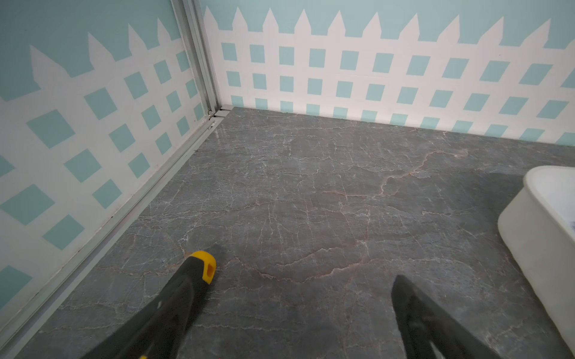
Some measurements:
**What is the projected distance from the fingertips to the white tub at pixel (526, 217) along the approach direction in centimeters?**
8.7

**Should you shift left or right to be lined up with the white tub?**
right

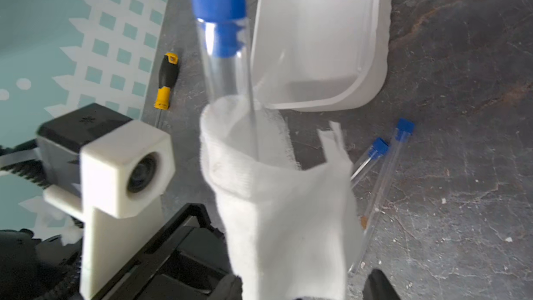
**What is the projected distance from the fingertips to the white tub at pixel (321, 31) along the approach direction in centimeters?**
34.1

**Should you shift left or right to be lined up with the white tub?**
right

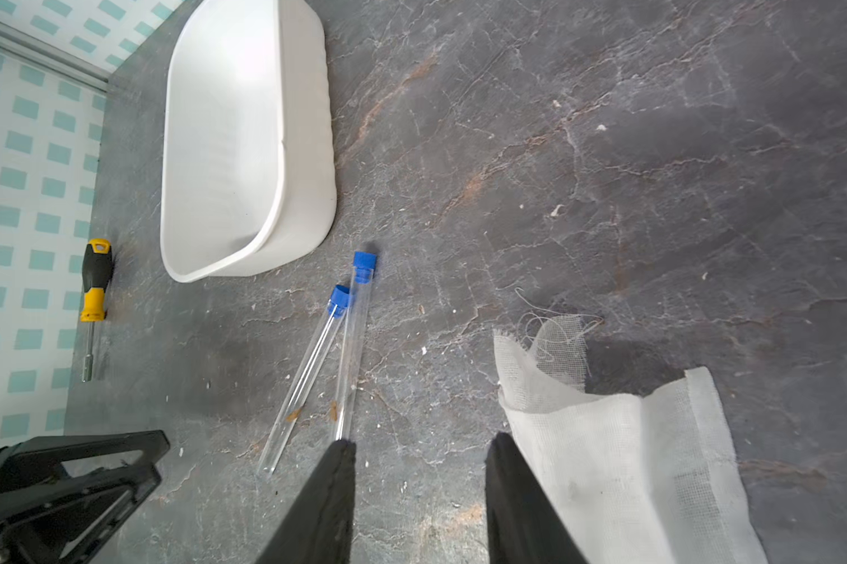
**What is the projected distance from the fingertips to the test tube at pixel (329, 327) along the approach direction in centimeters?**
17.4

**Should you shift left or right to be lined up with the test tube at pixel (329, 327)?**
left

